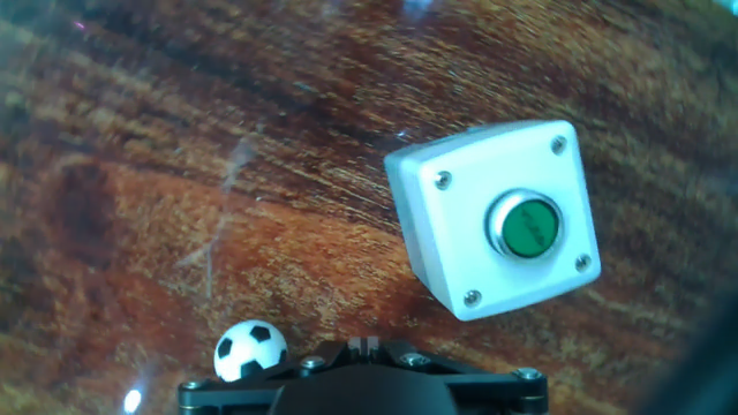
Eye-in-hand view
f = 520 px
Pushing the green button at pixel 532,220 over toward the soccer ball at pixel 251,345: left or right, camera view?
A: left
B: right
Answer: A
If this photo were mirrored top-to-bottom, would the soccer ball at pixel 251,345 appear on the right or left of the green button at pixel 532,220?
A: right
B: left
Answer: B
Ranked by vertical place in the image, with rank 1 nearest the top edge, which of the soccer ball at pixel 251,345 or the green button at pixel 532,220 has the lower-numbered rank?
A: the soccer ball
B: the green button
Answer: B
